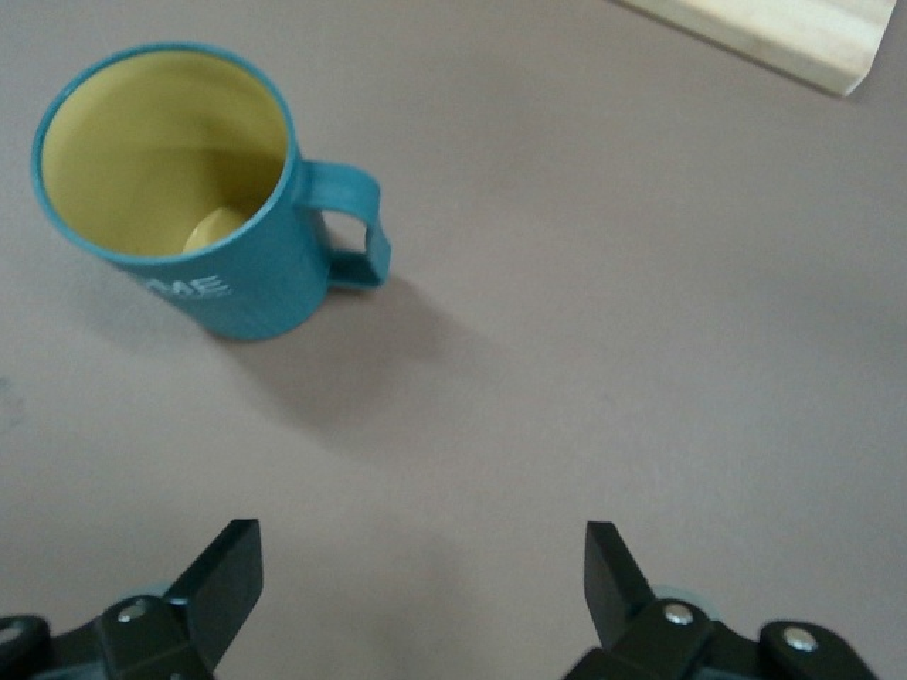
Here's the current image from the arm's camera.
Q: Turning the photo upside down by spinning it 180 degrees, on which side would the cup appear, left or right?
A: Right
Q: When the cup is dragged toward the photo's centre, which side of it leads, left or right?
A: Right
Q: In a 1x2 grid whose cells are indexed by decreasing x, which cell contains the cutting board at 824,43, column 1 or column 0?
A: Column 0
